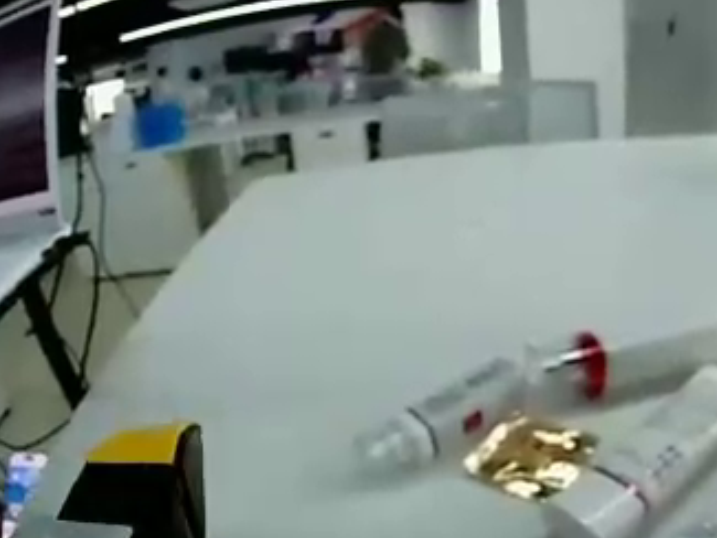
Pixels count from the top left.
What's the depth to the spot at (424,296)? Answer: 47.0 cm.
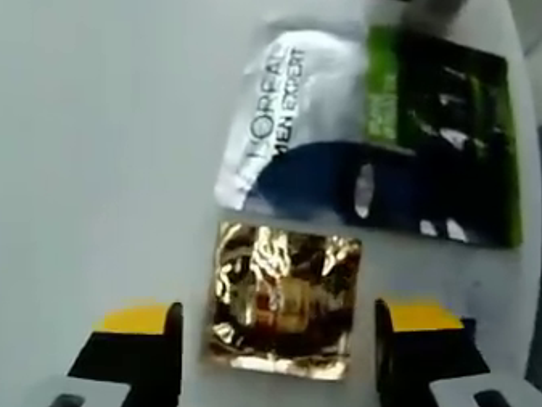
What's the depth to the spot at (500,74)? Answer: 16.6 cm.
